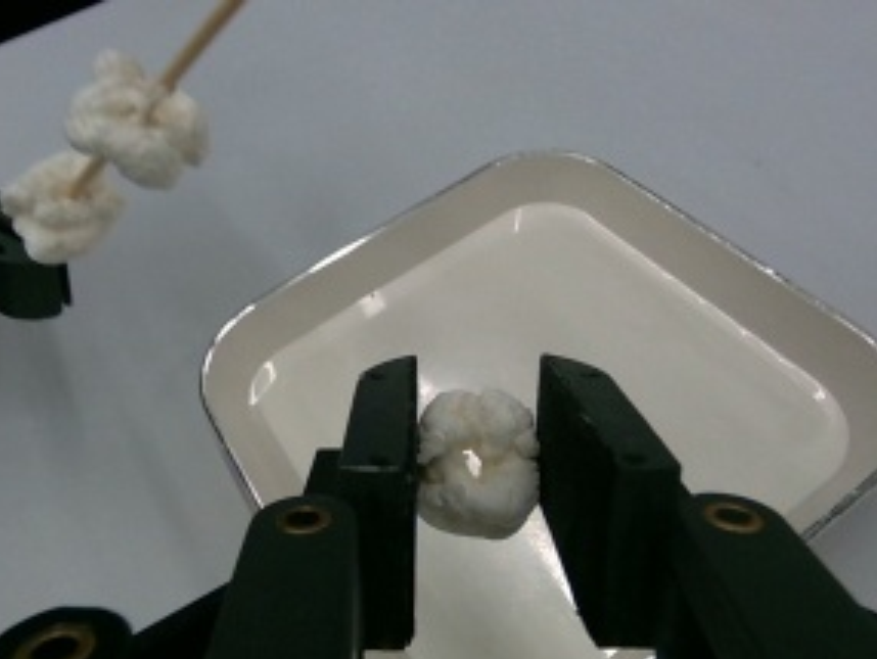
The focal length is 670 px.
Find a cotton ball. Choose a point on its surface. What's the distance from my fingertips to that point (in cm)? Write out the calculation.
Where the fingertips would meet: pixel (474, 406), depth ≈ 11.2 cm
Cotton ball: pixel (479, 488), depth ≈ 8.7 cm
Forward = object depth - fingertip depth = 8.7 - 11.2 = -2.5 cm
Right of the fingertips ≈ -0.1 cm
Down from the fingertips ≈ 0.9 cm
Total distance = sqrt(forward^2 + right^2 + down^2) = sqrt((-2.5)^2 + (-0.1)^2 + 0.9^2) = 2.7 cm
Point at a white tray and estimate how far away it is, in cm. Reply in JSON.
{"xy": [544, 262], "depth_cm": 22.4}
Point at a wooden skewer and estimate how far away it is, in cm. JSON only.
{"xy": [87, 173], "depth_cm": 14.2}
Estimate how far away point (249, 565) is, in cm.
6.1
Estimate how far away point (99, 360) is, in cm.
23.7
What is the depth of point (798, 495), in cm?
16.2
